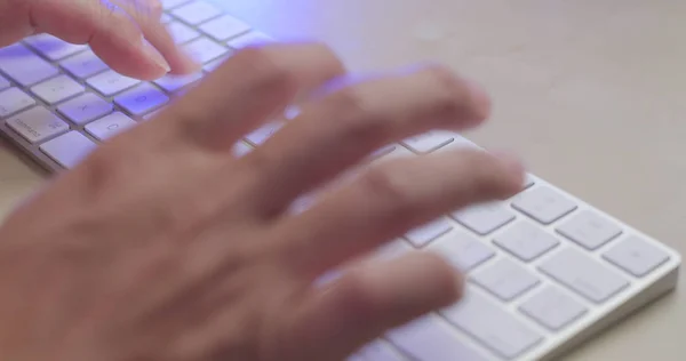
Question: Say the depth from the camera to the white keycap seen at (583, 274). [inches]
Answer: 14.1 in from the camera.

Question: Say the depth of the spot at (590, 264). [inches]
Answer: 14.2 in from the camera.

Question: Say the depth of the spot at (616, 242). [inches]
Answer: 14.5 in from the camera.

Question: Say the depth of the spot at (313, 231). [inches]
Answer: 12.7 in from the camera.

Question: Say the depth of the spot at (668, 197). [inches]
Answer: 15.6 in from the camera.

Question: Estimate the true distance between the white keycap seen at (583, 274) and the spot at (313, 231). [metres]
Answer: Roughly 0.080 m.

